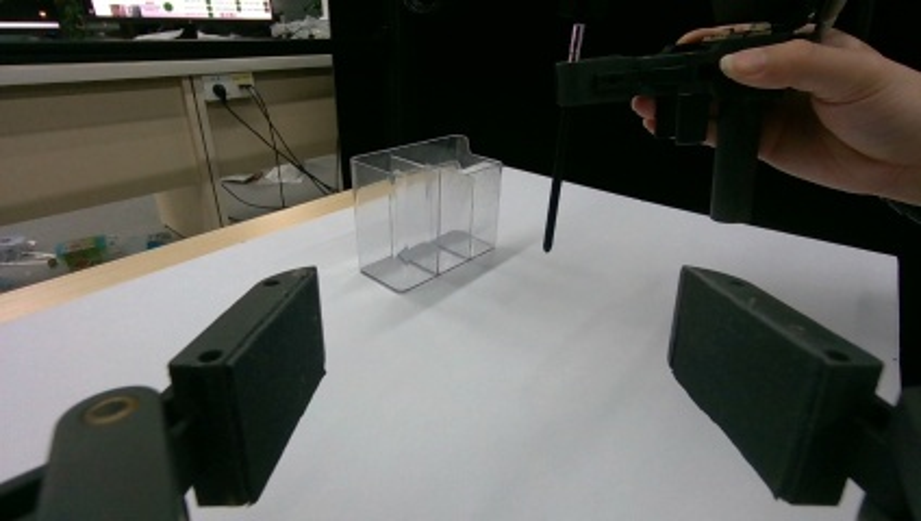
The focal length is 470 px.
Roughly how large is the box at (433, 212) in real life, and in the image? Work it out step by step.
Actual size ≈ 13.1 cm
Opposite edges: (354, 219), (497, 208)
Size in pixels = sqrt((497 - 354)^2 + (219 - 208)^2) = 143 px
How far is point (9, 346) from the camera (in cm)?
31.1
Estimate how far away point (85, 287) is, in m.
0.415
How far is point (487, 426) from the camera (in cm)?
26.7
